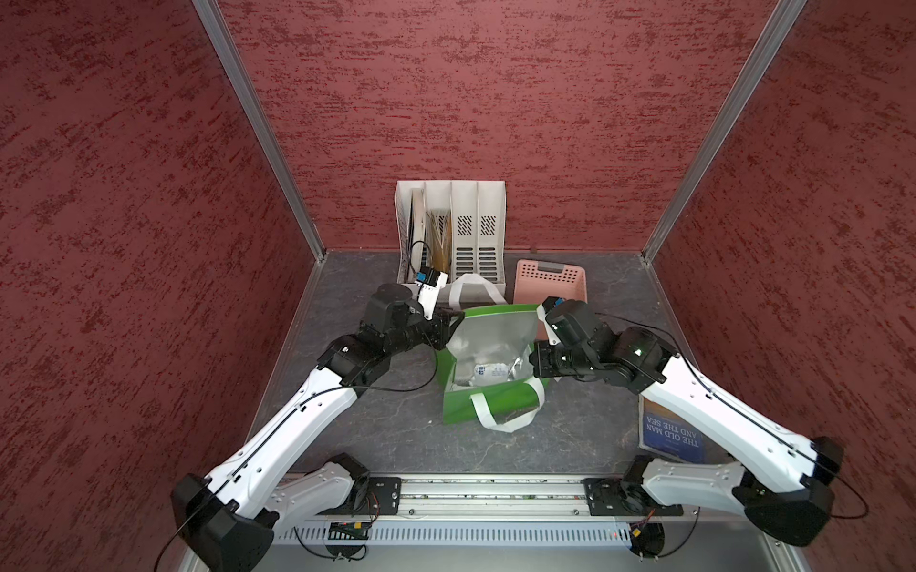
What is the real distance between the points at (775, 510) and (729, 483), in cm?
8.6
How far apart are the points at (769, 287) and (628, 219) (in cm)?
46.9
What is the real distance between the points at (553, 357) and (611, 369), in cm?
14.4
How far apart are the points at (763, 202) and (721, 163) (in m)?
0.18
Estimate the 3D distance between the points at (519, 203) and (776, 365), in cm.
76.2
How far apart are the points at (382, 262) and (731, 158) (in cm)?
105.8
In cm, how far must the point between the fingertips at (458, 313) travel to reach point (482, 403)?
18.3
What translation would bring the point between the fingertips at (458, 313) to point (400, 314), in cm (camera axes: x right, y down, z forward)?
-8.4, -1.4, -18.4
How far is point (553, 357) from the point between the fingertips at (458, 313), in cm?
21.5
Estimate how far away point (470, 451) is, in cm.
81.8
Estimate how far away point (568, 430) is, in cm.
84.9
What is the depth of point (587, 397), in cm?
90.6
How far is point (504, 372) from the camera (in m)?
0.89
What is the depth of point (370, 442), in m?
0.83
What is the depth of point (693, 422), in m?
0.45
